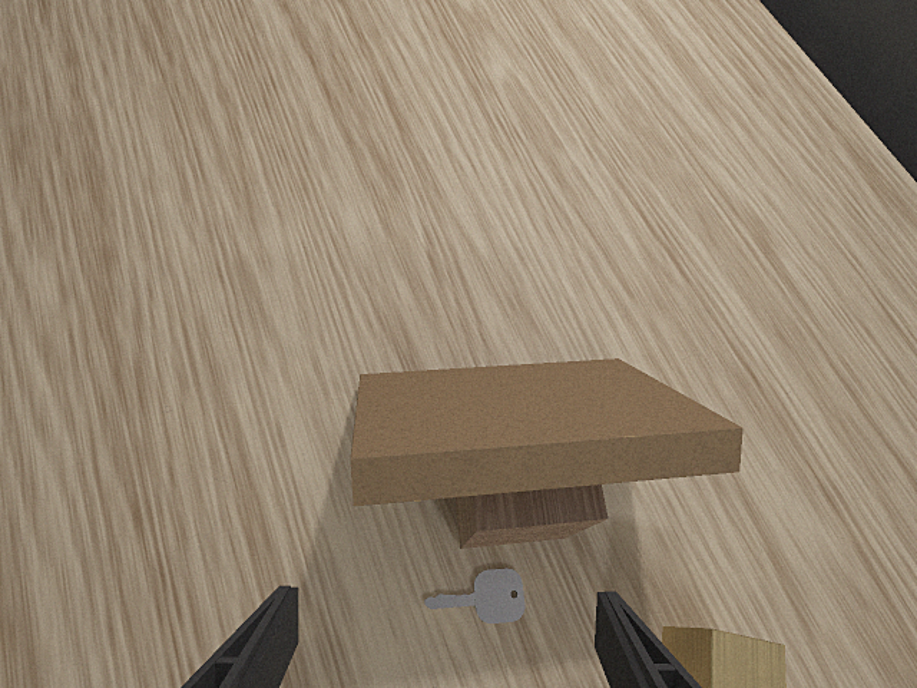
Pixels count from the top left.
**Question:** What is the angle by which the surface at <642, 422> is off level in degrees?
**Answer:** 54

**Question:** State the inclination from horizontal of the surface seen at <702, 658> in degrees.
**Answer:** 90

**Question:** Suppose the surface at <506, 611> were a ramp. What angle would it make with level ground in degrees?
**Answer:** 0

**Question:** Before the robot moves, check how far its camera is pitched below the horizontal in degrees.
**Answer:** 65

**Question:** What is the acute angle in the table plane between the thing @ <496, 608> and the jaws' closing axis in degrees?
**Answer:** 6

